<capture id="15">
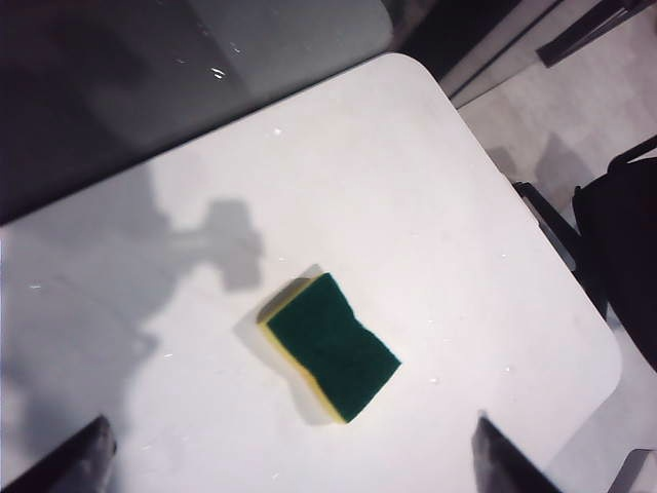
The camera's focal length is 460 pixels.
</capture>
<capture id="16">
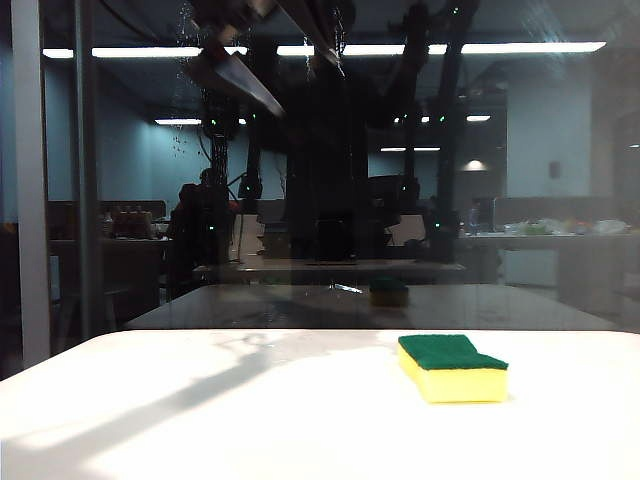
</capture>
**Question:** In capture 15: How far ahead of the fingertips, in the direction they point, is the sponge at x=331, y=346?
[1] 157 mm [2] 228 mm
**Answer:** 2

